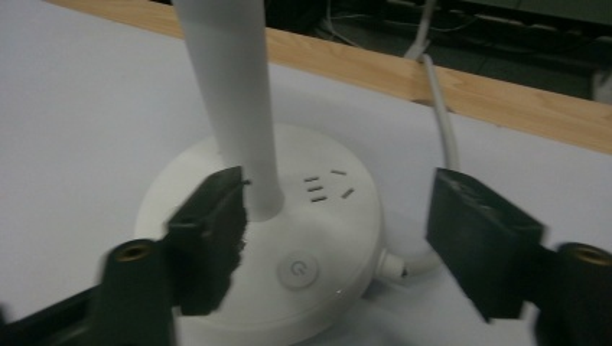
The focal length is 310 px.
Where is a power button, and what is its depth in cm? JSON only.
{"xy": [298, 267], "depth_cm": 12.7}
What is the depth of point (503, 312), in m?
0.07
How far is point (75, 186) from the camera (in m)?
0.19
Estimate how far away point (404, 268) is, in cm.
13.8
